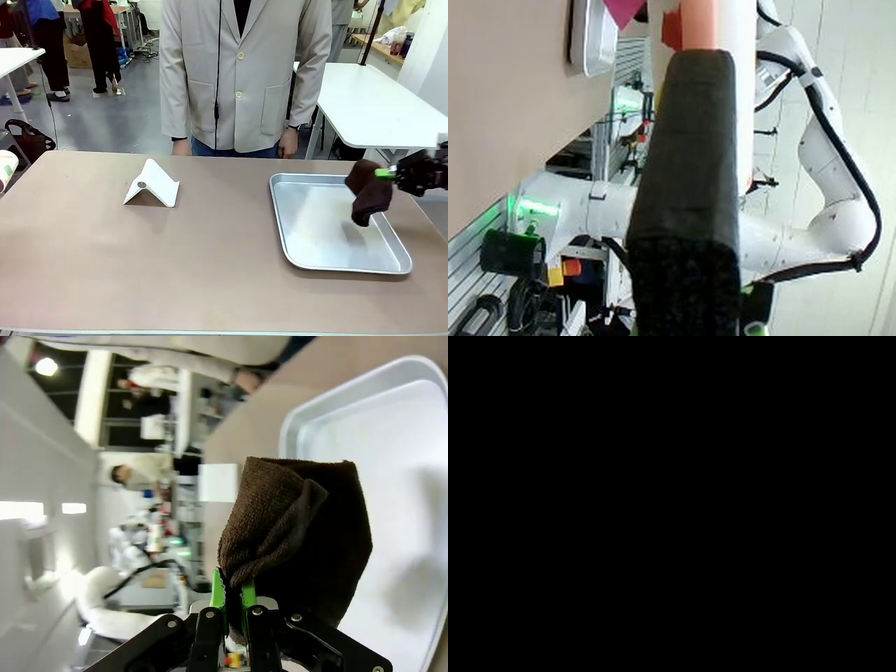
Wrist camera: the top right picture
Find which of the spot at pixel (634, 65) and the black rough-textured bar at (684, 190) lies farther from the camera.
The spot at pixel (634, 65).
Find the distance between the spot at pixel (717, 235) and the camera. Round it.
0.09 metres.
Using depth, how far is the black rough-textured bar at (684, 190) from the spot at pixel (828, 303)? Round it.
4.54 metres.
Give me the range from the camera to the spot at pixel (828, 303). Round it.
4.34 metres.
